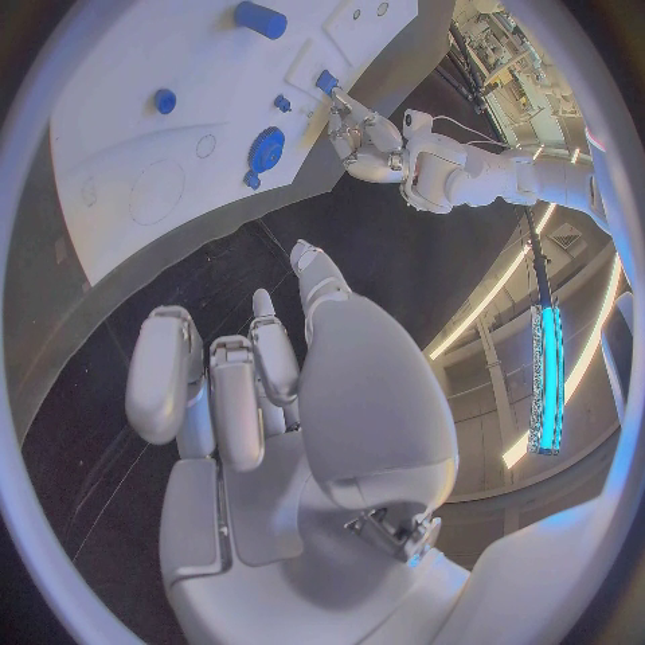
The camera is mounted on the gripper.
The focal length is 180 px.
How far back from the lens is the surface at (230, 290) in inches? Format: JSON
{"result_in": 28.8}
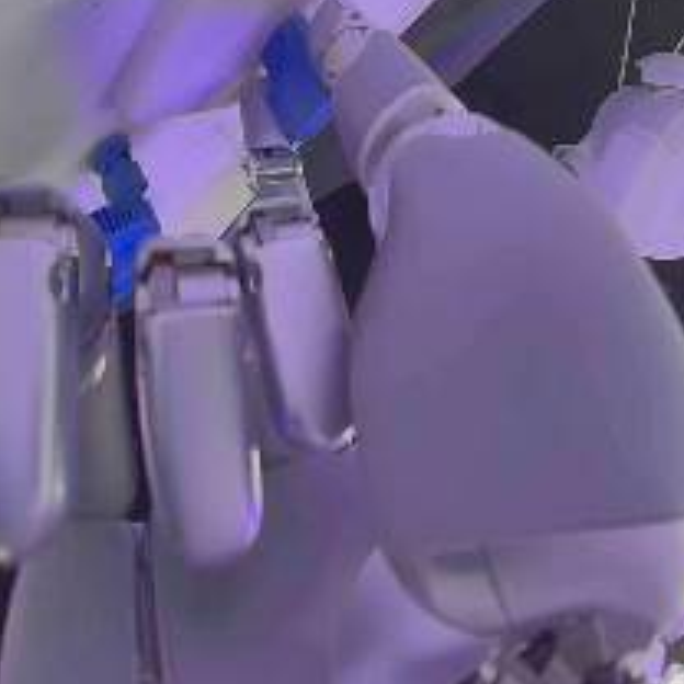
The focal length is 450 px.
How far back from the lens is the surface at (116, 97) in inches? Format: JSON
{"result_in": 4.0}
